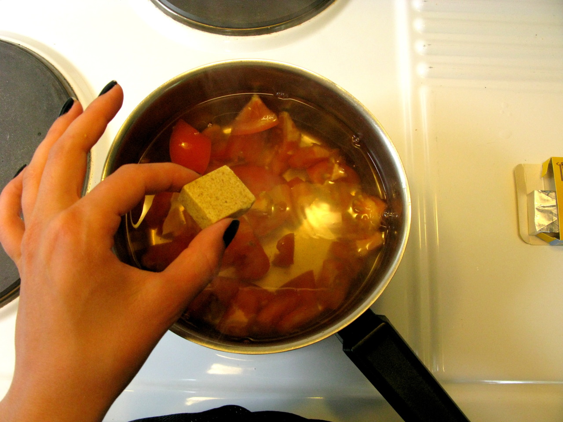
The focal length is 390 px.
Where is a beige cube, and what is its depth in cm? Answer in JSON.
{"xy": [215, 197], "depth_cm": 19.2}
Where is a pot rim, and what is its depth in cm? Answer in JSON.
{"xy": [389, 150], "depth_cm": 19.9}
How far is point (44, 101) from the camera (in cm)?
23.6
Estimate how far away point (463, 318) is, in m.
0.221
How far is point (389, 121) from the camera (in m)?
0.244
